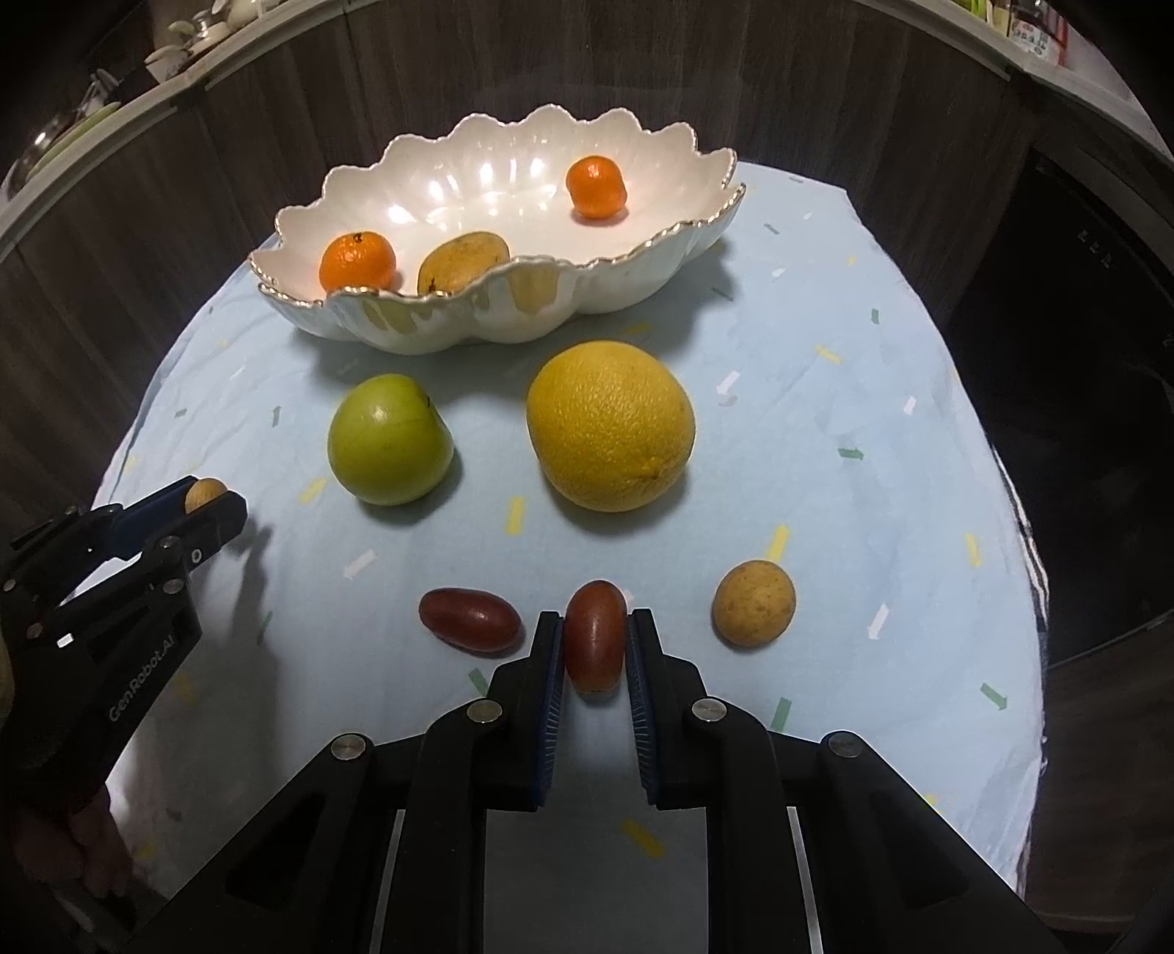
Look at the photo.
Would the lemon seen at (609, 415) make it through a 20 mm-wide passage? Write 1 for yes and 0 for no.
0
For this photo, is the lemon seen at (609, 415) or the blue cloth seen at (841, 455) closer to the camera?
the lemon
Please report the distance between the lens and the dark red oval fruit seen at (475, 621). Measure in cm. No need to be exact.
13 cm
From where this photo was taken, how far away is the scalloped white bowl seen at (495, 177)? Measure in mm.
280 mm
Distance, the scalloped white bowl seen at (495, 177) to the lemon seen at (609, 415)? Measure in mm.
289 mm
